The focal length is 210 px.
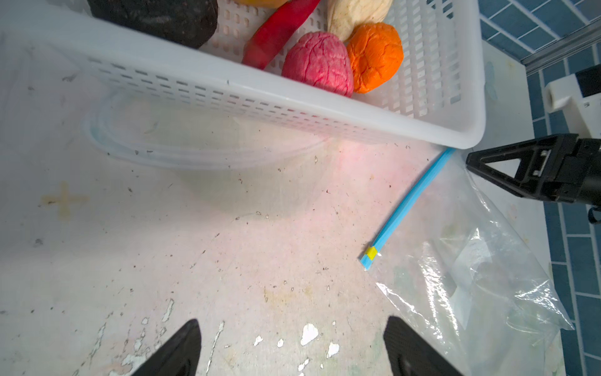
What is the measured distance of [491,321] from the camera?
354 millimetres

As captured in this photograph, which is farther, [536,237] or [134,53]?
[536,237]

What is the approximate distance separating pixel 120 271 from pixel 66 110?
4.62 inches

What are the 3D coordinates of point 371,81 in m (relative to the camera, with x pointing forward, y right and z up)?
(0.229, 0.086, 0.126)

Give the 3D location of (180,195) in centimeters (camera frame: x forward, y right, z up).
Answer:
(18.1, -9.6, 0.7)

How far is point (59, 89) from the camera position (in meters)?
0.154

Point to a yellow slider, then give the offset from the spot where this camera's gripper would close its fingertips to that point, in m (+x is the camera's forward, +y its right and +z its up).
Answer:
(370, 253), offset (0.161, 0.095, -0.004)

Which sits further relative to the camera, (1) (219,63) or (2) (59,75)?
(2) (59,75)

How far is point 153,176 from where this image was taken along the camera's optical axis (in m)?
0.174

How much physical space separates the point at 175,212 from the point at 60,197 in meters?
0.073

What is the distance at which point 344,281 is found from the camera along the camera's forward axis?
241 millimetres

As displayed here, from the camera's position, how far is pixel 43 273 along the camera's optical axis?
14.3 cm

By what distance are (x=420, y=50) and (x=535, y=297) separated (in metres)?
0.519

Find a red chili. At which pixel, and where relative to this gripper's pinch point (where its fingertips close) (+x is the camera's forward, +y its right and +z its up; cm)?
(279, 29), offset (11.0, -1.2, 21.0)

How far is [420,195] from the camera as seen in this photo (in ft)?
1.012

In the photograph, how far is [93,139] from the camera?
16.0 centimetres

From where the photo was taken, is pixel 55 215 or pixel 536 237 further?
pixel 536 237

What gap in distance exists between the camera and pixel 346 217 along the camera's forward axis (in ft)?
0.820

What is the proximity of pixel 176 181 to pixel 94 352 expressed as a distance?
12.7 cm
